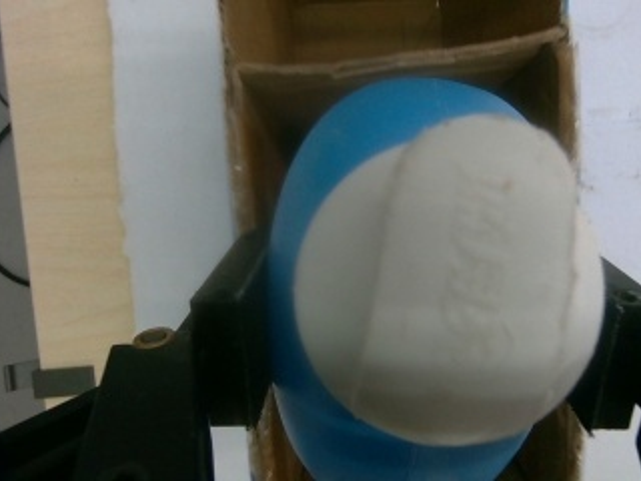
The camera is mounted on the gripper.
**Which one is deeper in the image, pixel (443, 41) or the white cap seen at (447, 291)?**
Pixel (443, 41)

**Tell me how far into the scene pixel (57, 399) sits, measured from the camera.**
0.320 m

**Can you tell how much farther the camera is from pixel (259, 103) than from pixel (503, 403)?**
0.083 m

